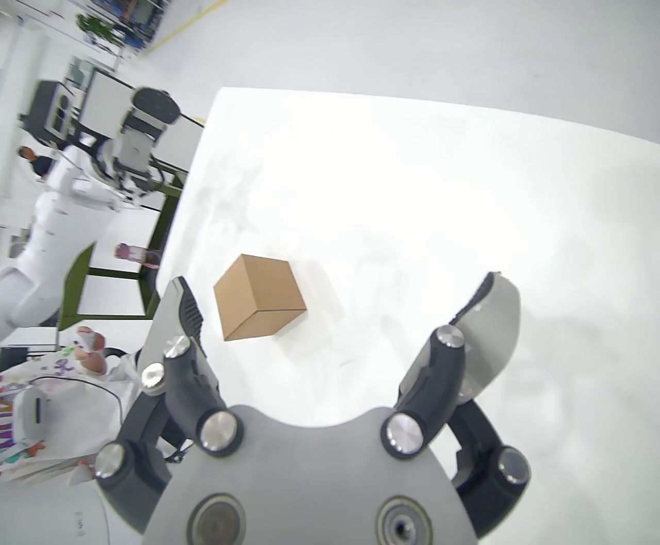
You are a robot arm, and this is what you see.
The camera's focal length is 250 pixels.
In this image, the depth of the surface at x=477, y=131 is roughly 22 centimeters.
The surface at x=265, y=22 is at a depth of 186 centimeters.
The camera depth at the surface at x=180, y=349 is 8 centimeters.
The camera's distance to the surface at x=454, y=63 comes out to 87 centimeters.
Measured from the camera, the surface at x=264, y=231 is 42 centimeters away.
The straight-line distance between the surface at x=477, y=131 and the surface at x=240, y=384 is 48 centimeters.
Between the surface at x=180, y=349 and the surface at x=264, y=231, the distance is 35 centimeters.
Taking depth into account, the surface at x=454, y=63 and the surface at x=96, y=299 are 419 centimeters apart.
